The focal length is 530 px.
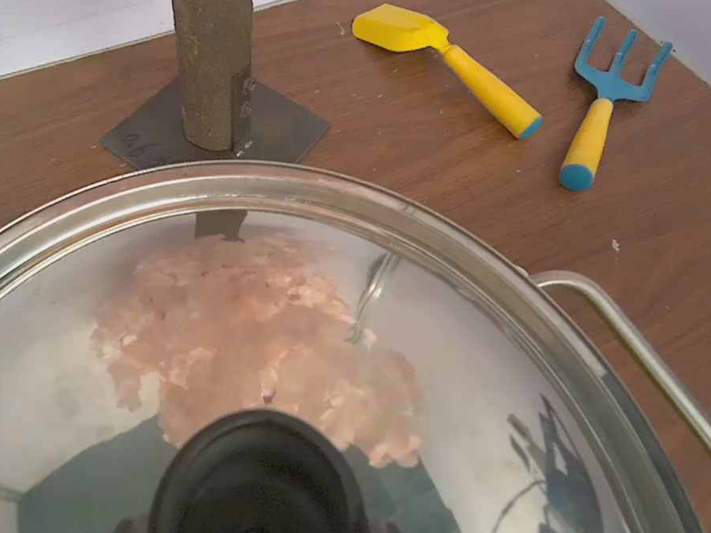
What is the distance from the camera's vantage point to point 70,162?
39.7cm

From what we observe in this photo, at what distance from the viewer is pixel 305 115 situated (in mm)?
453

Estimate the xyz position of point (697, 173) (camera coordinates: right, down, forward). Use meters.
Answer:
(0.291, -0.082, 0.534)

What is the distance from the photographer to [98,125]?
0.421 meters

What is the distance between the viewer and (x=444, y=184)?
1.512ft

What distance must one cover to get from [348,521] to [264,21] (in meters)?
0.525

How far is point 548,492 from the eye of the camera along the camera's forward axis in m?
0.189

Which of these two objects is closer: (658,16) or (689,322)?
(689,322)

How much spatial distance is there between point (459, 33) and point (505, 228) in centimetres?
22.8

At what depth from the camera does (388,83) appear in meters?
0.502

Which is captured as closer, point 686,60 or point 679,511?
point 679,511

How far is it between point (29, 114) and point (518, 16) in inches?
19.97

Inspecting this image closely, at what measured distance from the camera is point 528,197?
47.3 cm

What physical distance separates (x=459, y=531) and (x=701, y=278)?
1.255 feet

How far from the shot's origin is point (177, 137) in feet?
1.362

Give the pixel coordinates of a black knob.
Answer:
(255, 480)

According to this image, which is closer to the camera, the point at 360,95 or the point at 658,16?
the point at 360,95

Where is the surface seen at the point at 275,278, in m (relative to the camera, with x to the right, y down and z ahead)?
(-0.031, 0.004, 0.196)
